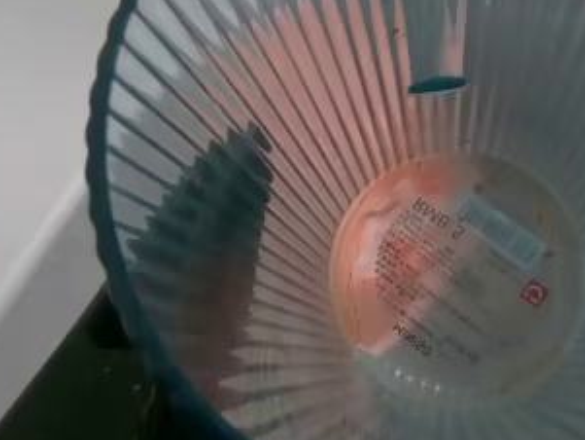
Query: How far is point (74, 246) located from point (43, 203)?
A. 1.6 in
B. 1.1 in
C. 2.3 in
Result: A
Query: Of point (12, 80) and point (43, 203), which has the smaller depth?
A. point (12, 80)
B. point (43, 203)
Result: A
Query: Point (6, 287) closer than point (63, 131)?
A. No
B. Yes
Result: A
